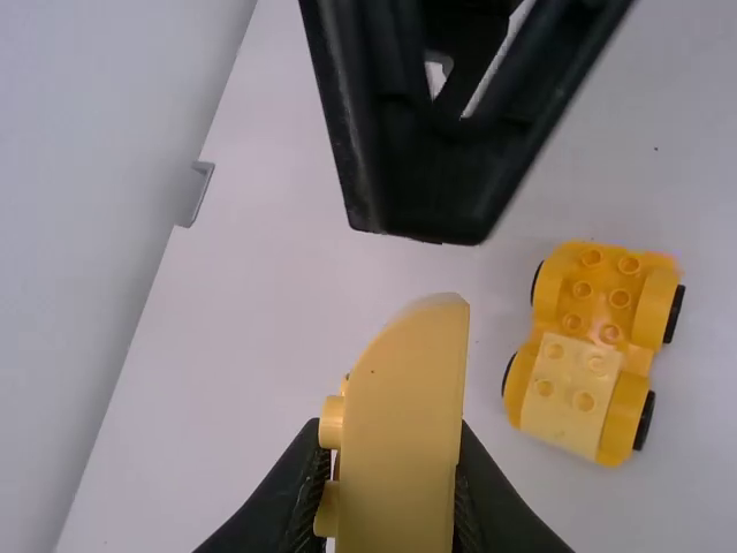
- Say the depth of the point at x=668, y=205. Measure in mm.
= 218
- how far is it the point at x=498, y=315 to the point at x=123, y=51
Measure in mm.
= 389
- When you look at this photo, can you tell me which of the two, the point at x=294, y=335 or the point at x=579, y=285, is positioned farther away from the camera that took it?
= point at x=294, y=335
